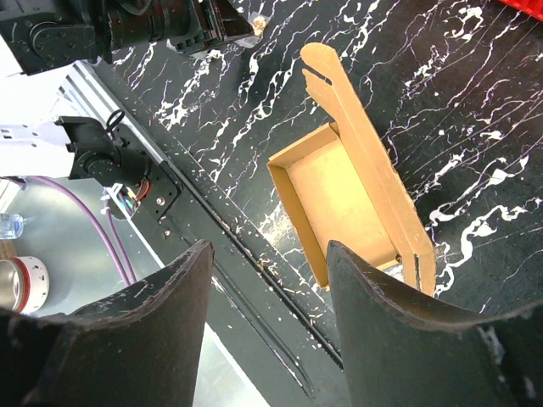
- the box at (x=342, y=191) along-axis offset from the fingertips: 218mm.
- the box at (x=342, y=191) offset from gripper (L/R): Right by 92mm.
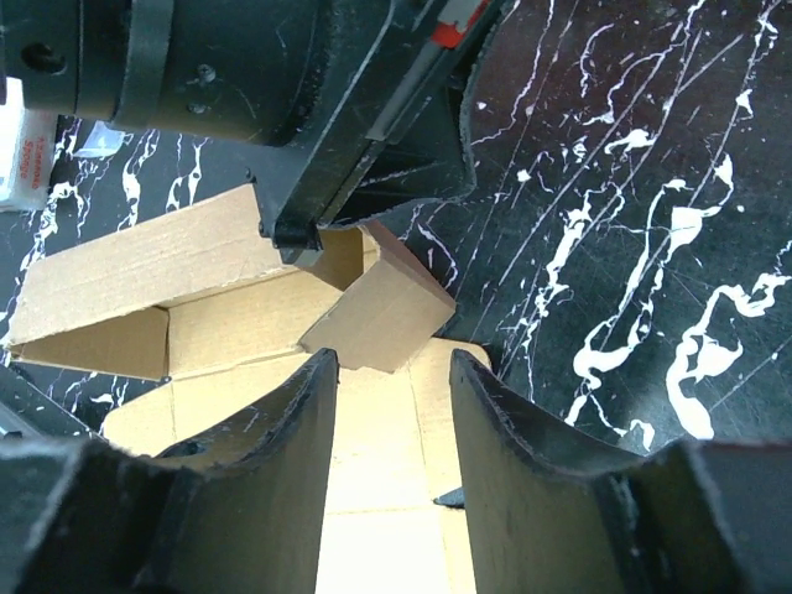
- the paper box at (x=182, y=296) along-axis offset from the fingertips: 44mm.
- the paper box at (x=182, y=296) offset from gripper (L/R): Left by 84mm.
